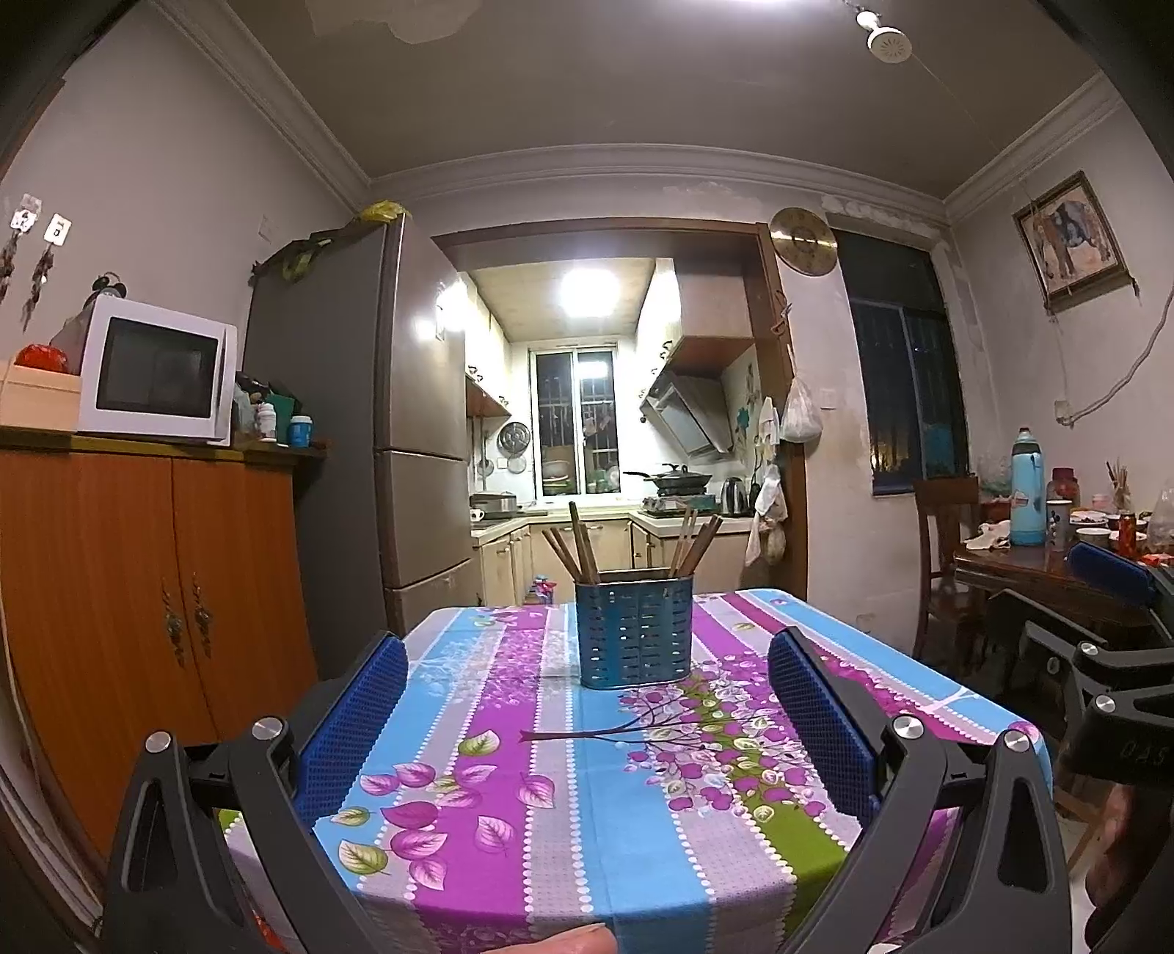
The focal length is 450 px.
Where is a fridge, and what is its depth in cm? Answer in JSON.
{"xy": [360, 339], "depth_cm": 104.7}
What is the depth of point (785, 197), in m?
1.659
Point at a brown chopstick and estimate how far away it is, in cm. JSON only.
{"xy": [706, 534], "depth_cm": 53.0}
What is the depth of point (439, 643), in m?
0.728
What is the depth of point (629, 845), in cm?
25.8
